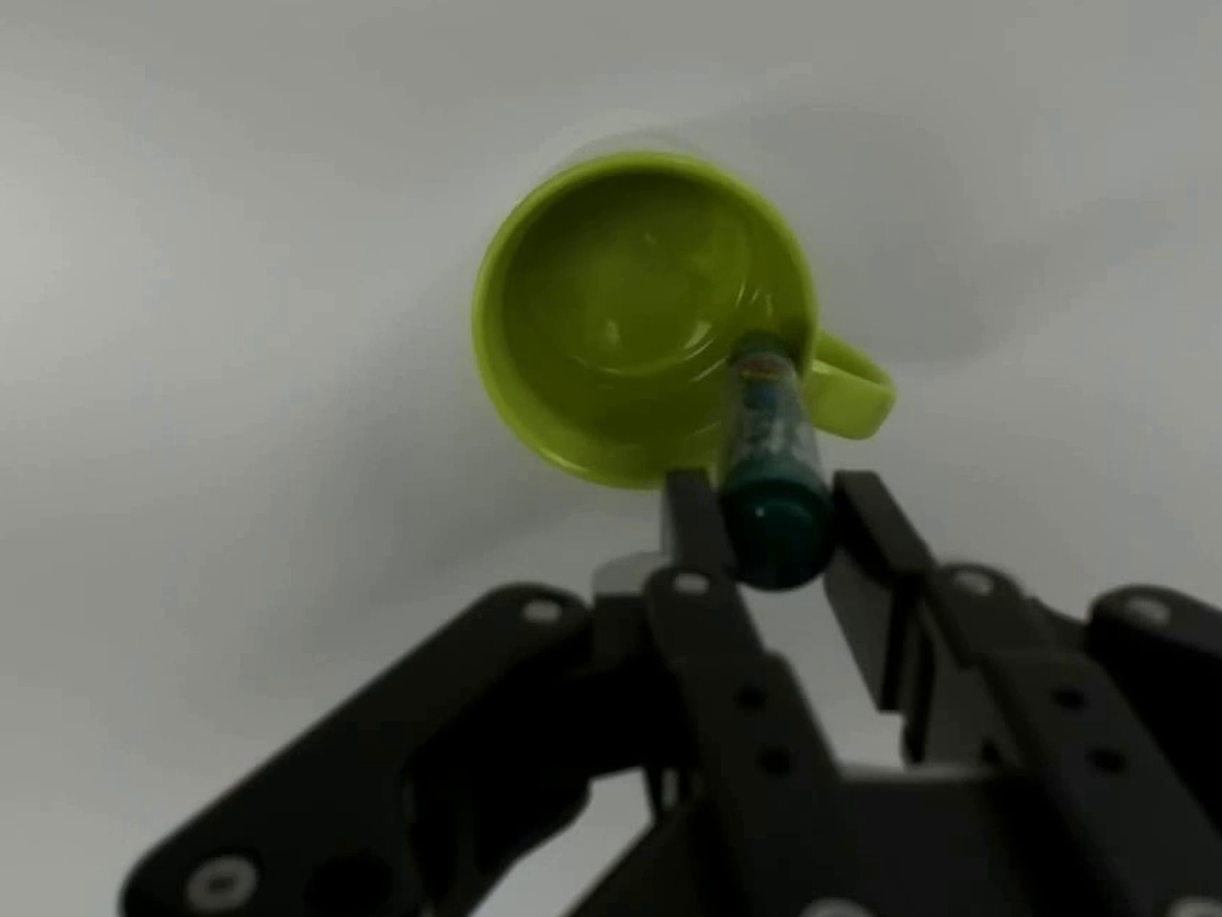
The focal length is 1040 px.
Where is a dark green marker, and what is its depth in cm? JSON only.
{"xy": [771, 483], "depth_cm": 16.3}
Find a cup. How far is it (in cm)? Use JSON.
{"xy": [645, 260], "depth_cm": 31.3}
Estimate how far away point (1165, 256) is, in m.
0.34
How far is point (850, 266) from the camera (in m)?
0.34
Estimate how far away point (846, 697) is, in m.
0.40
